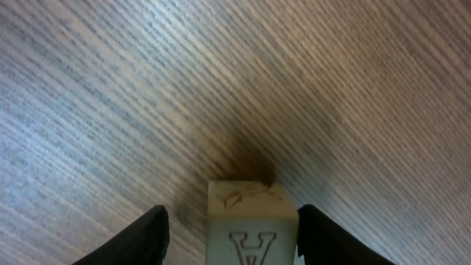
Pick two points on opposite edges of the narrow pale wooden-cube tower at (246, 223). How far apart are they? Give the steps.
Real span ≈ 3.0 cm
Endpoints: (208, 223), (298, 223)
Span in pixels = 298 - 208 = 90 px
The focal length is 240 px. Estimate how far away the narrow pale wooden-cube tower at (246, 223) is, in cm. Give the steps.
Depth = focal length * real span / span in pixels = 240 * 3.0 / 90 = 8.0 cm
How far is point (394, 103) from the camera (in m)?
0.11
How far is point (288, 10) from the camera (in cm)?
9.5
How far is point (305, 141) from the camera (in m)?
0.11
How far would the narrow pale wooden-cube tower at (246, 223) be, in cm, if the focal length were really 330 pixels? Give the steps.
Depth = focal length * real span / span in pixels = 330 * 3.0 / 90 = 11.0 cm
